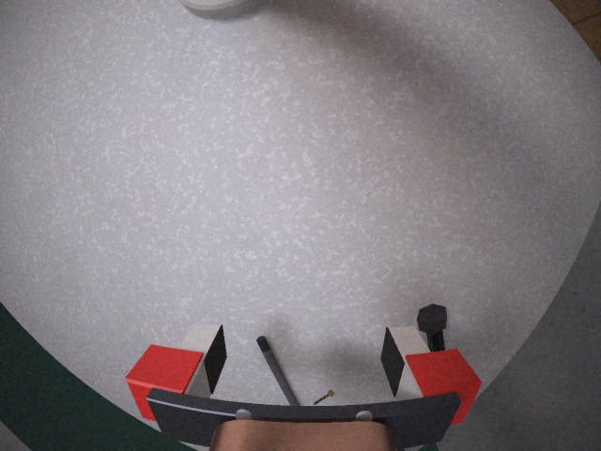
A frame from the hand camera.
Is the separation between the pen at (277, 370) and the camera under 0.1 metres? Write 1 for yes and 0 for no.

0

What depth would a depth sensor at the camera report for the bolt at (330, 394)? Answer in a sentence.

The photo places the bolt at (330, 394) at a depth of 0.248 metres.

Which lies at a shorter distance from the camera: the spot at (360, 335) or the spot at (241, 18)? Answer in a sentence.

Out of the spot at (360, 335) and the spot at (241, 18), closest to the camera is the spot at (241, 18).

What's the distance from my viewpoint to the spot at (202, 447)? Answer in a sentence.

The spot at (202, 447) has a depth from the camera of 0.288 metres.

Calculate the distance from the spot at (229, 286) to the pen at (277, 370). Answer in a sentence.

The pen at (277, 370) lies at a distance from the spot at (229, 286) of about 0.093 metres.

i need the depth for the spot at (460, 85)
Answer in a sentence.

The photo places the spot at (460, 85) at a depth of 0.190 metres.

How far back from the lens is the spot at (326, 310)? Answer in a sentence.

The spot at (326, 310) is at a depth of 0.234 metres.

